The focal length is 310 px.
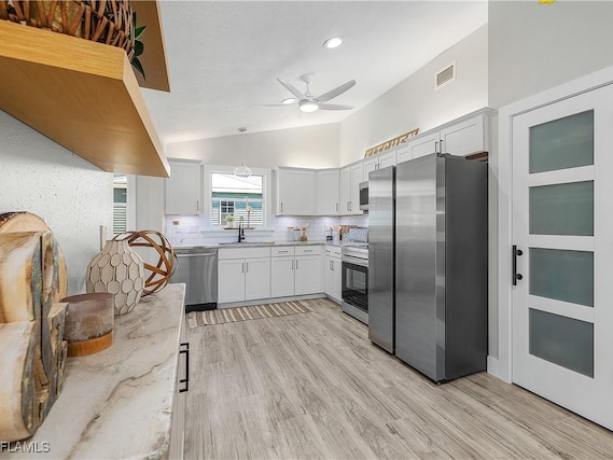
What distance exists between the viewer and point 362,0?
7.97 feet

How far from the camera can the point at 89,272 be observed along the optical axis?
41.3 inches

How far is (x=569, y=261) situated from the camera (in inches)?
80.2

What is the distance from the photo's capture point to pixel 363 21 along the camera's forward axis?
2.70m

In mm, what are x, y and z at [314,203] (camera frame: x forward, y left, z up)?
(5632, -146, 491)

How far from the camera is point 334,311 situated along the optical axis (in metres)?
4.44

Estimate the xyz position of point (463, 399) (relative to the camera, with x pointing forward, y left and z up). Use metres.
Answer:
(2.18, -1.13, -1.22)

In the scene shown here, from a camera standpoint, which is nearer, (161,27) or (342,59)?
(161,27)

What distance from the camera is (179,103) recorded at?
3.58 m

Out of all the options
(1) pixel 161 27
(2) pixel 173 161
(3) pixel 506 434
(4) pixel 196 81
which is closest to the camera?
(1) pixel 161 27

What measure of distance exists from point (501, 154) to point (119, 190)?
15.4 ft

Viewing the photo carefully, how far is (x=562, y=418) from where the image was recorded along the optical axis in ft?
6.36

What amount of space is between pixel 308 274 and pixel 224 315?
4.91ft

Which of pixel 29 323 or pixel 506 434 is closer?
pixel 29 323

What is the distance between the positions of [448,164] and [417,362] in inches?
65.1

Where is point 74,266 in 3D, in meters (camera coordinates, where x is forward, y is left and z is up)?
(1.12, 0.81, -0.13)

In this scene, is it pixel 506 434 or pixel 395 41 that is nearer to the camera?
pixel 506 434

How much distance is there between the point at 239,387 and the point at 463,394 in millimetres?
1680

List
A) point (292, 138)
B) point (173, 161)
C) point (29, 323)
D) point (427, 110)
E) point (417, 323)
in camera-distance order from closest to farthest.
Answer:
point (29, 323) < point (417, 323) < point (427, 110) < point (173, 161) < point (292, 138)

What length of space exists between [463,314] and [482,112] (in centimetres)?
170

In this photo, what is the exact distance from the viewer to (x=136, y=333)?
928 mm

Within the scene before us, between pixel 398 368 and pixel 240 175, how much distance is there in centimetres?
377

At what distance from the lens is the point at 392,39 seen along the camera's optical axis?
3.09 meters
